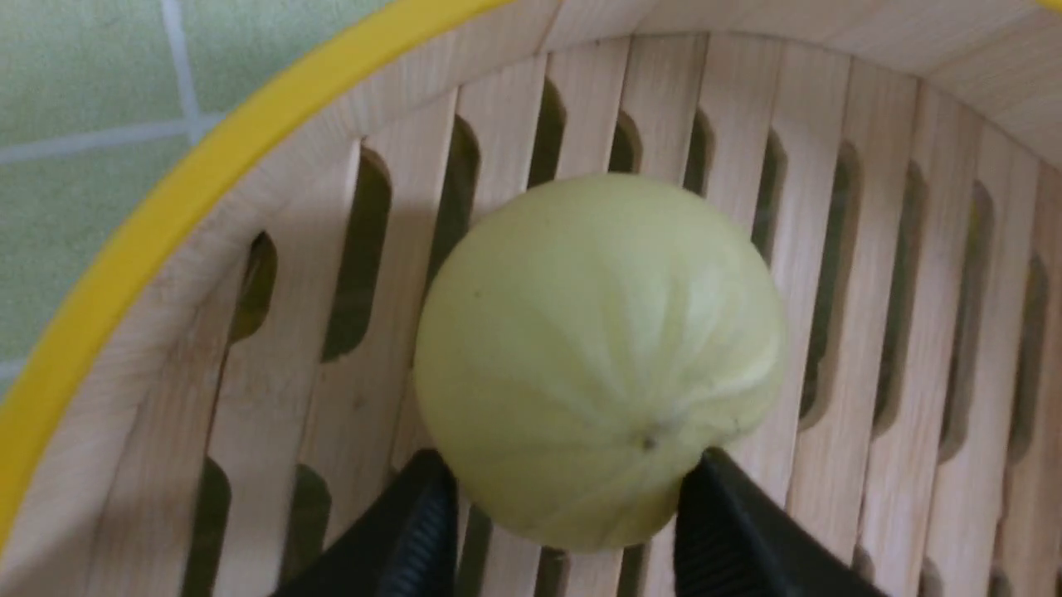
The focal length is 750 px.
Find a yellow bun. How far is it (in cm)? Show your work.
Pixel: (598, 356)
Endpoints: (464, 490), (720, 212)
Apparent size = sqrt((720 - 464)^2 + (490 - 212)^2) = 378 px
Physical size ≈ 5.5 cm
Depth = focal length * physical size / apparent size = 750 * 5.5 / 378 = 10.9 cm
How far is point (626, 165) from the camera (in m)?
0.148
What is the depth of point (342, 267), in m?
0.129
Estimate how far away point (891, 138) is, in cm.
15.6
